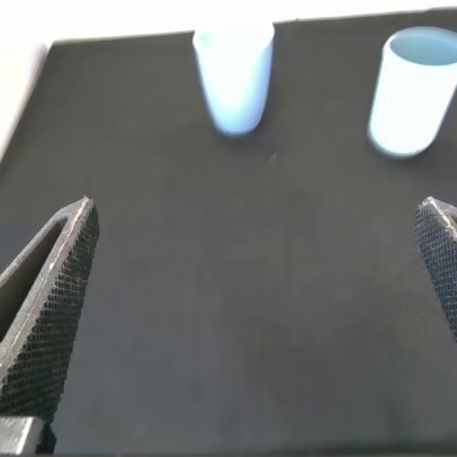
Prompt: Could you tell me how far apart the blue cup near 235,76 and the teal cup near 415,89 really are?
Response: Somewhere around 16.5 cm.

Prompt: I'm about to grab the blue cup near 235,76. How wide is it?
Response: It's about 6.9 cm across.

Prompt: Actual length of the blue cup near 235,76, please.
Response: 11.4 cm end to end.

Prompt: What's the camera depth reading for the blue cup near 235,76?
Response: Estimated at 41.2 cm.

